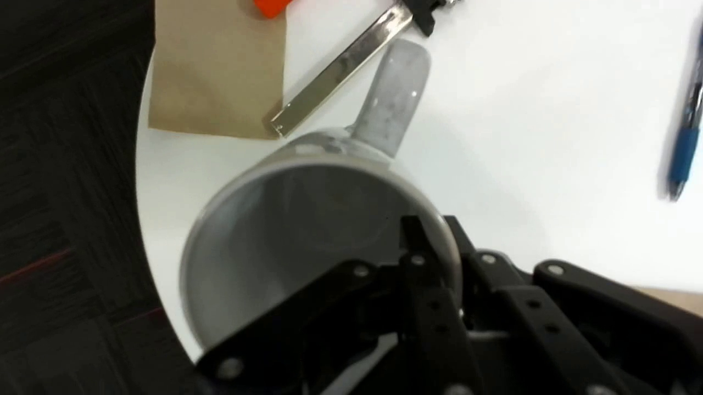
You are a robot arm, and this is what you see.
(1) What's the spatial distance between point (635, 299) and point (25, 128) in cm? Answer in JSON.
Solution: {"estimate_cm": 141.9}
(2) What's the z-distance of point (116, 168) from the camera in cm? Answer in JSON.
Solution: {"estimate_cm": 110.5}
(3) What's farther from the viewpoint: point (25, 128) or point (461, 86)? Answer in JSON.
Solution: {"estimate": "point (25, 128)"}
